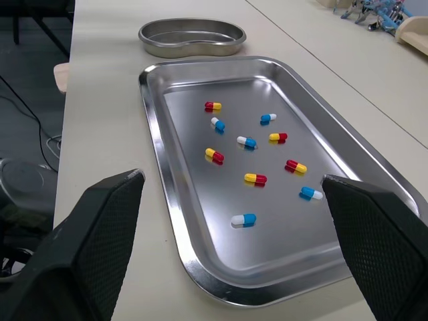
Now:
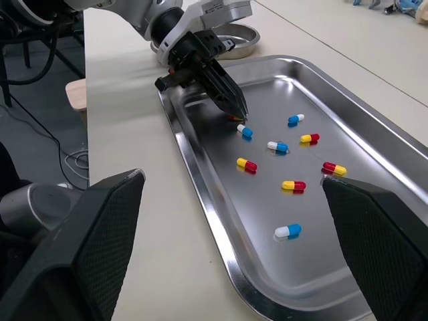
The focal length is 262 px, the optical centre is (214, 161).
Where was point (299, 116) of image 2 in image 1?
[271, 115]
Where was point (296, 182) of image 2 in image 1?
[258, 176]
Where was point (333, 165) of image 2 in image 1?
[295, 163]
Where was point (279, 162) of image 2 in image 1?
[246, 156]
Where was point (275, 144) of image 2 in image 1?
[245, 139]
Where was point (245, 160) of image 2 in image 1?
[213, 151]
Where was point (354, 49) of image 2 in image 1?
[334, 59]
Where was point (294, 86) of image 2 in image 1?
[272, 87]
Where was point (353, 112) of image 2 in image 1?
[322, 116]
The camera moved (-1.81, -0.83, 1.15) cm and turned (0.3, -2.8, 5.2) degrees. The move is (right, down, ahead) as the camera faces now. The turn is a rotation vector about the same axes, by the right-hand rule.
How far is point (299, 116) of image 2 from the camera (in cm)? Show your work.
In image 1: (271, 115)
Lens distortion: small
Without the rotation = (271, 115) rotated by (-0.3, 2.8, -5.2) degrees = (280, 110)
Shift in x = 280 - 299 = -19 px
Pixels from centre = 280 - 214 = 66 px
Depth = (focal length · move right - pixels from centre · move ahead) / shift = (262 · (-1.81) - 66 · 1.15) / (-19) = (-474.22 - 75.9) / (-19) = -550.12 / (-19) = 29.0 cm
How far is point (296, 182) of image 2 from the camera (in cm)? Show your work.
In image 1: (258, 176)
Lens distortion: small
Without the rotation = (258, 176) rotated by (-0.3, 2.8, -5.2) degrees = (273, 173)
Shift in x = 273 - 296 = -23 px
Pixels from centre = 273 - 214 = 59 px
Depth = (focal length · move right - pixels from centre · move ahead) / shift = (262 · (-1.81) - 59 · 1.15) / (-23) = (-474.22 - 67.85) / (-23) = -542.07 / (-23) = 23.6 cm
